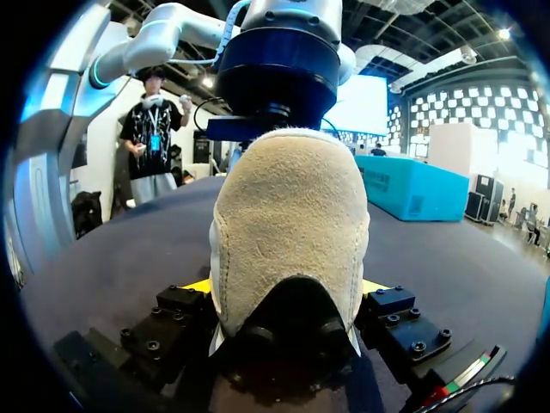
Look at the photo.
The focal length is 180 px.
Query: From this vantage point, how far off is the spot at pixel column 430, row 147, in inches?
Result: 161.7 inches
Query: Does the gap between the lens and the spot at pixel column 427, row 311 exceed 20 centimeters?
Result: no
